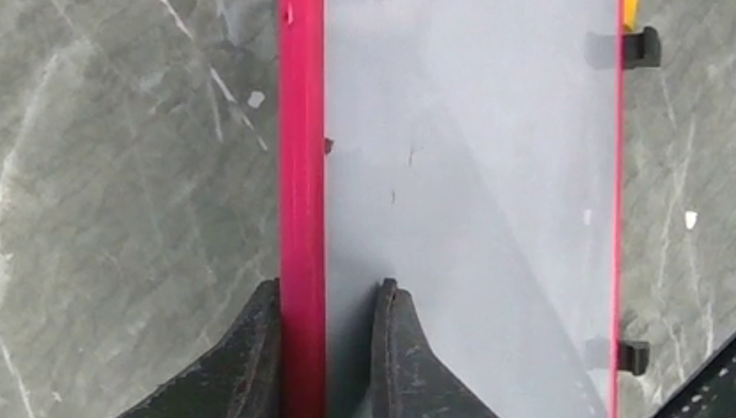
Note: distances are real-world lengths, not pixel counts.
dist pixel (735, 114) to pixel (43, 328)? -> approximately 365 mm
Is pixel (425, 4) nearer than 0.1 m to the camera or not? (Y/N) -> N
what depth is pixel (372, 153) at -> approximately 140 mm
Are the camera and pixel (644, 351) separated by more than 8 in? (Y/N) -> Y
